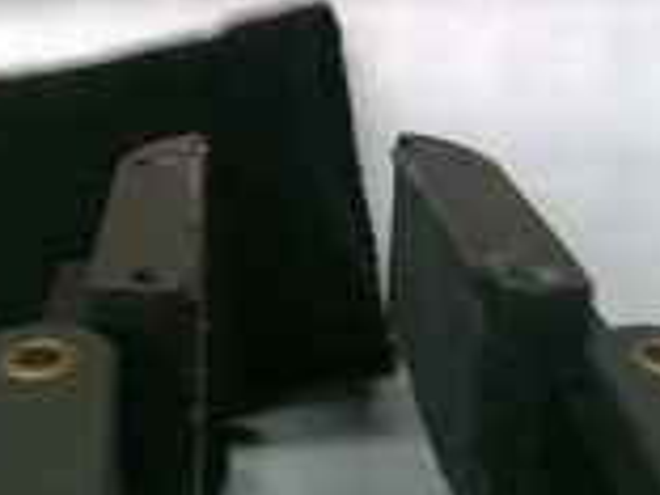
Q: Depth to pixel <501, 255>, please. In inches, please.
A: roughly 3.1 inches
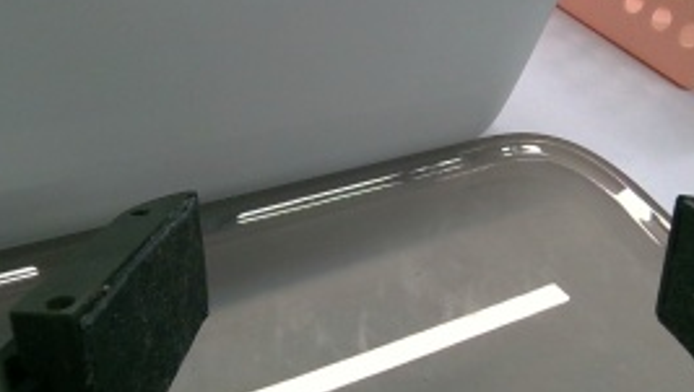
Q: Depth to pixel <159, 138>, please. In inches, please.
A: roughly 5.0 inches
